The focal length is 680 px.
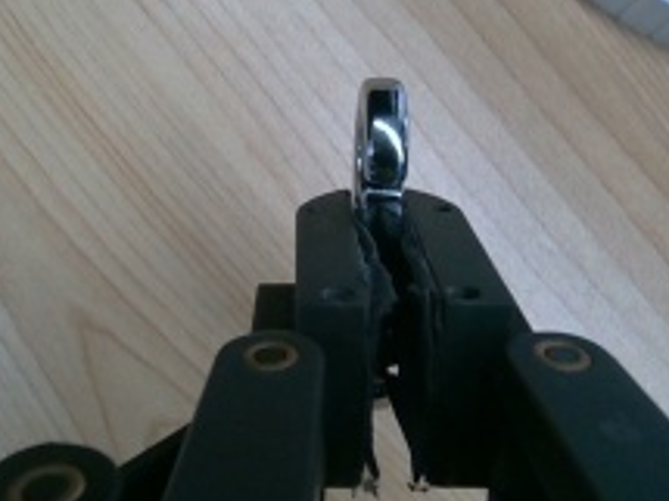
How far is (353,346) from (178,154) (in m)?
0.100

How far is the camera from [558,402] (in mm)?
66

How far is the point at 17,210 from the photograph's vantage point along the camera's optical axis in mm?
158

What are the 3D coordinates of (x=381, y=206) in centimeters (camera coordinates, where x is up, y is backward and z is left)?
(0.6, -9.5, -0.6)

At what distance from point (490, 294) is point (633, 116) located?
0.396ft

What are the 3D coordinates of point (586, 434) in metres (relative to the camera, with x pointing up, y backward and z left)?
(-0.016, -0.062, -0.022)

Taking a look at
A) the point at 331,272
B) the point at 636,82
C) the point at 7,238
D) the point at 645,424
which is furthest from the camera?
the point at 636,82

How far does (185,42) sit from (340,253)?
102 mm

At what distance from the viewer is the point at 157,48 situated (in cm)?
16.5

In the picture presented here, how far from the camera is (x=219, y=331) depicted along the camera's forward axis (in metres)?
0.159

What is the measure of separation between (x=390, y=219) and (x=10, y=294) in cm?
10.3

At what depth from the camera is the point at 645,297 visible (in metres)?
0.171

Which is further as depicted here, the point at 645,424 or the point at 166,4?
the point at 166,4

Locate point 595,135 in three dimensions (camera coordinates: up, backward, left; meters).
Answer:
(0.030, -0.174, -0.067)

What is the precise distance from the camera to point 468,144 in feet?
0.560

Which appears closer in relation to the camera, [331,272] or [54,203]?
[331,272]

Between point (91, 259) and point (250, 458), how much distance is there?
112mm

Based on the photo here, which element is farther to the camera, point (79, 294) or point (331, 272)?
point (79, 294)

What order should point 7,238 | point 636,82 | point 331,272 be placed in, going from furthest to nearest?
point 636,82, point 7,238, point 331,272

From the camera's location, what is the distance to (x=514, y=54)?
17.4 cm

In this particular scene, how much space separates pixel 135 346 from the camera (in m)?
0.157

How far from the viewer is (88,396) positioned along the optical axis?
0.507 ft
